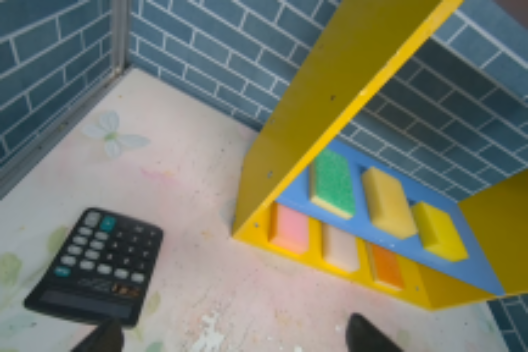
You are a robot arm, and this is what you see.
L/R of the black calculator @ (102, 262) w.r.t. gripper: left
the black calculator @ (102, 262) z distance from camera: 311 mm
